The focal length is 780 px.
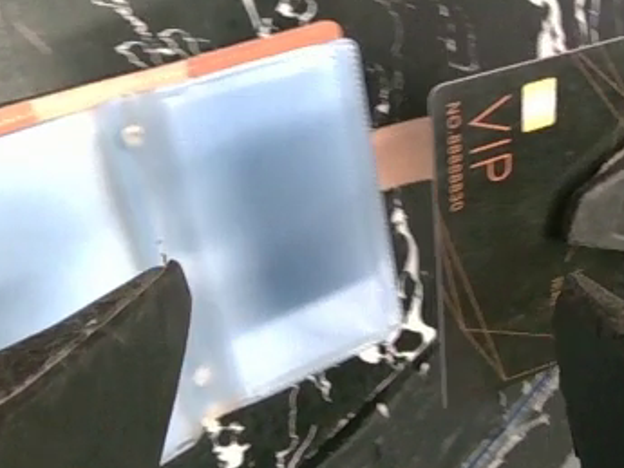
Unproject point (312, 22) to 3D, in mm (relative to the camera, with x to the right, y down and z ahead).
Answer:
(0, -66, 242)

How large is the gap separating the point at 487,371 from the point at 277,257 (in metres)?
0.069

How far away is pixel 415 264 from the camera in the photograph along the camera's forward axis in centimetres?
29.7

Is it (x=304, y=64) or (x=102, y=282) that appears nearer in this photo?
(x=102, y=282)

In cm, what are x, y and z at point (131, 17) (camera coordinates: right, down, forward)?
(-4.6, -5.6, 20.4)

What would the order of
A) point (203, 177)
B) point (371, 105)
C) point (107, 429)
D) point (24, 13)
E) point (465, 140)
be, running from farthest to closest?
point (371, 105) → point (203, 177) → point (24, 13) → point (465, 140) → point (107, 429)

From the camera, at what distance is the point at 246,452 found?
25.3 centimetres

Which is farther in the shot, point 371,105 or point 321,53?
point 371,105

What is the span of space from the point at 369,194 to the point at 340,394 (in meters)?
0.078

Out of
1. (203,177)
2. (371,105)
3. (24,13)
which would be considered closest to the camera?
(24,13)

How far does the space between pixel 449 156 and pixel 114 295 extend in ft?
0.237

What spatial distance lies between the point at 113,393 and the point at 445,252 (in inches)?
3.27

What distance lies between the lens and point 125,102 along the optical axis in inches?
7.78

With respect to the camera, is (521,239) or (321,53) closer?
(521,239)

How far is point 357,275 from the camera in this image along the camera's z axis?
0.803ft

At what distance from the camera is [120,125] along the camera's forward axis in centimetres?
19.7

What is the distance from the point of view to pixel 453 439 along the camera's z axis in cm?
33.2

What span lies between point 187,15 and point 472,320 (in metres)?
0.113

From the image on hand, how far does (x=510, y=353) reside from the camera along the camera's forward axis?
19.3 cm

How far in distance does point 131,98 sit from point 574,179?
0.362ft

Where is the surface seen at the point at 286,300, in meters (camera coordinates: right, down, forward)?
(-0.007, 0.019, 0.233)

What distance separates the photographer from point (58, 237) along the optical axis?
0.191 m

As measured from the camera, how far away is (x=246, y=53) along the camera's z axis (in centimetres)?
22.5
